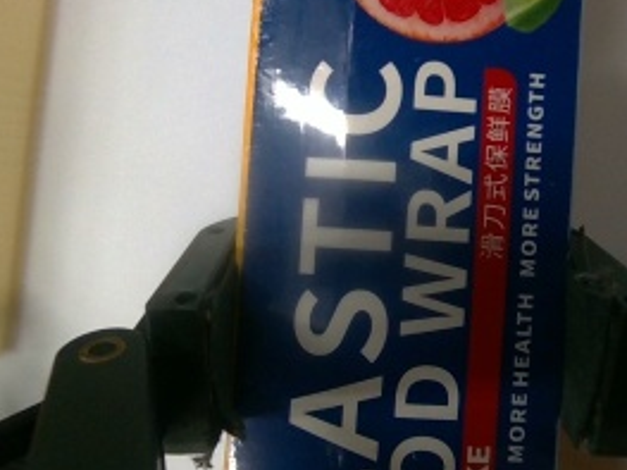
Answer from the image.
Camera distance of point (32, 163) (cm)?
About 35.8 cm
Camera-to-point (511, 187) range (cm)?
About 8.0 cm
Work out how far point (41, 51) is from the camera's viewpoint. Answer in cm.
About 34.3 cm
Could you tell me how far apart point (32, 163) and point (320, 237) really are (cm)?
About 33.9 cm
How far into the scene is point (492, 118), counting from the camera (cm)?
About 8.0 cm
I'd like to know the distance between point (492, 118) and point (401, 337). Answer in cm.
About 3.7 cm
